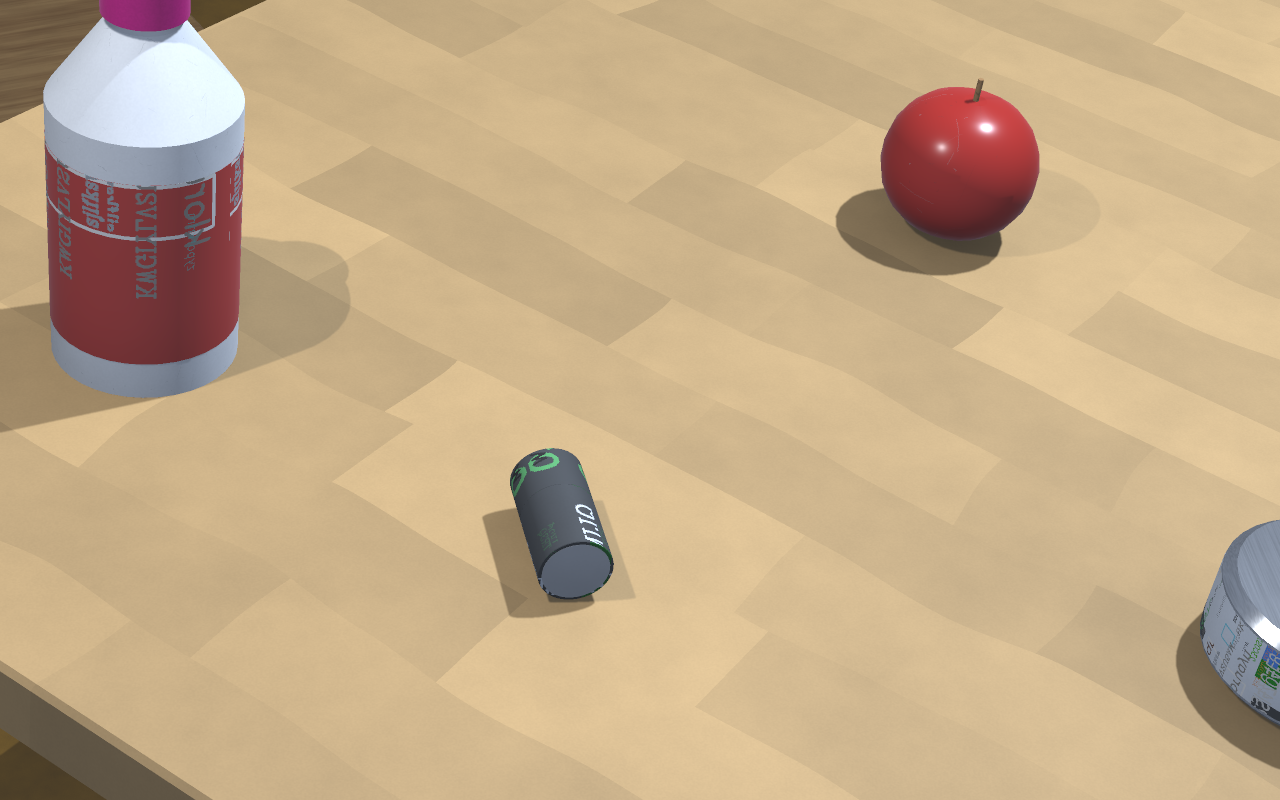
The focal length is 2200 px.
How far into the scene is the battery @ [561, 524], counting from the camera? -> Roughly 73.4 centimetres from the viewpoint.
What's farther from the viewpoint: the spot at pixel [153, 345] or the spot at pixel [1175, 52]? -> I think the spot at pixel [1175, 52].
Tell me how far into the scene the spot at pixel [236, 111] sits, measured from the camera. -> It's roughly 75.9 centimetres from the lens.
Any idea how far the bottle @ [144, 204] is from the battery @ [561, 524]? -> Looks like 17.9 centimetres.
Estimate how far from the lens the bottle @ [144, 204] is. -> It's 74.9 centimetres away.
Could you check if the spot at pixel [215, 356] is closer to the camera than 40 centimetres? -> nope
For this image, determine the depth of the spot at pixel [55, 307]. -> 79.3 centimetres, roughly.
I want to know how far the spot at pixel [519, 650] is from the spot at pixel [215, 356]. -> That's roughly 17.5 centimetres.
